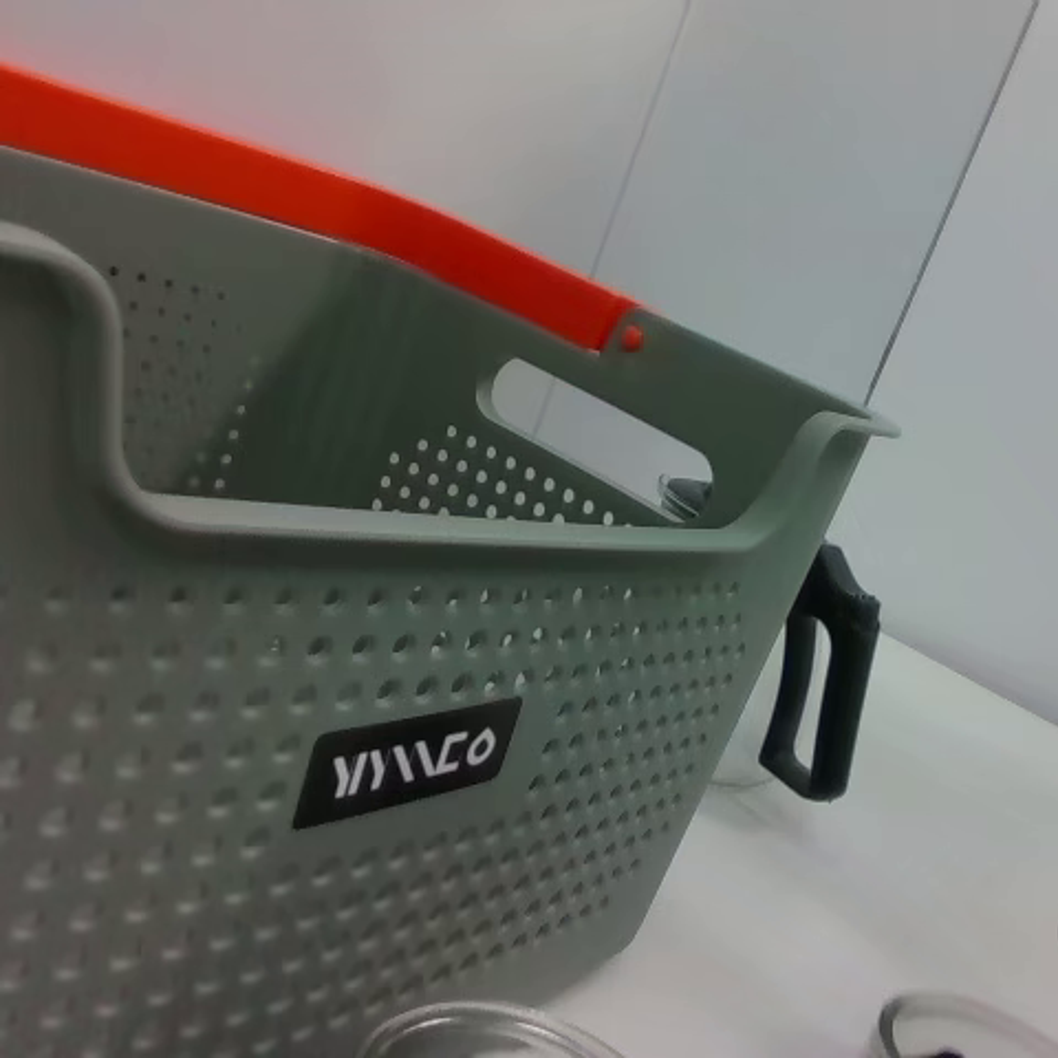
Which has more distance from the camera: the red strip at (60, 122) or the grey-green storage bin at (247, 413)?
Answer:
grey-green storage bin
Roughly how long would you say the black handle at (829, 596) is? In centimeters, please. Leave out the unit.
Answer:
10.3
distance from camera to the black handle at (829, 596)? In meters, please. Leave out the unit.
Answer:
0.570
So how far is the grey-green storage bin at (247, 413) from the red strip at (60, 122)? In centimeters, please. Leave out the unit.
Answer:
12.5
